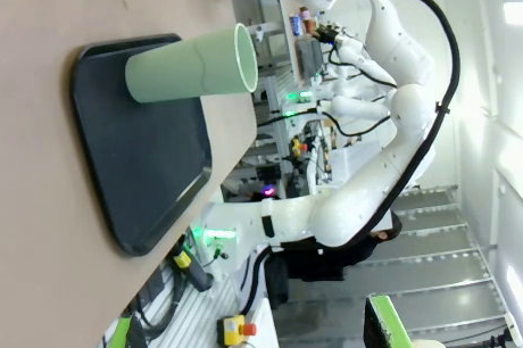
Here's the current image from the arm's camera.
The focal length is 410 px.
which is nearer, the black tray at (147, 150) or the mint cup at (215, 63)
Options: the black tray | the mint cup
the mint cup
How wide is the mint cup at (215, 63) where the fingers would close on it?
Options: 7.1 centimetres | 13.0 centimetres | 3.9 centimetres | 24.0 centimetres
7.1 centimetres
